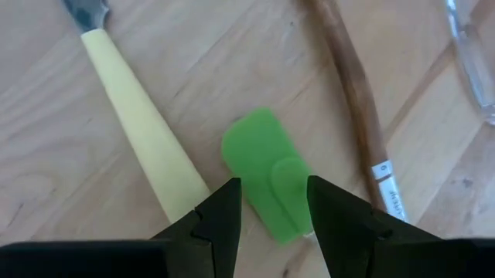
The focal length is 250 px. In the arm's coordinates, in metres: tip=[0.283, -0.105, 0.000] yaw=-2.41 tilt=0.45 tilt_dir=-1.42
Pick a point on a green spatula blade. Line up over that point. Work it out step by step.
Green spatula blade: pixel (261, 166)
Spot straight below the gripper: (267, 183)
Offset right in the image ≈ -0.003 m
Offset up in the image ≈ 0.008 m
Image right, in the arm's axes = (cos(yaw), sin(yaw)) = (cos(-2.41), sin(-2.41)) = (-0.744, -0.668)
Image up, in the arm's axes = (-sin(yaw), cos(yaw)) = (0.668, -0.744)
Move = offset right × image right + offset up × image up = -0.003 × (-0.744, -0.668) + 0.008 × (0.668, -0.744) = (0.008, -0.004) m
Goal = tip + move = (0.283, -0.105) + (0.008, -0.004) = (0.291, -0.109) m
Distance to move = √(0.008² + (-0.004)²) = 0.009 m
Already lined up (within 0.02 m)? 0.009 < 0.02, so yes
